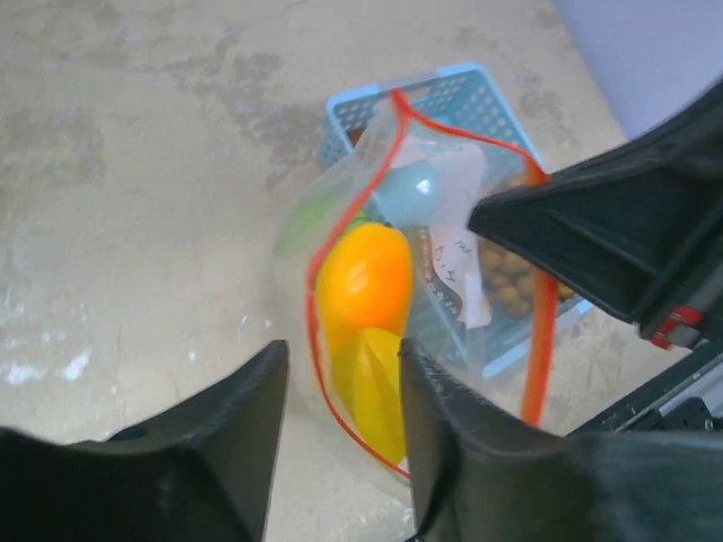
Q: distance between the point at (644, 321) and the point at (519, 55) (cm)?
61.0 centimeters.
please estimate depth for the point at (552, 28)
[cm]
70.3 centimeters.
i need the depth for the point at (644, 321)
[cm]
16.6 centimeters.
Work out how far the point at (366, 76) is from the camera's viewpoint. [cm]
54.0 centimeters.
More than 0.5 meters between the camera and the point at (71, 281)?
No.
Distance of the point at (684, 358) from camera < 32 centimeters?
No.
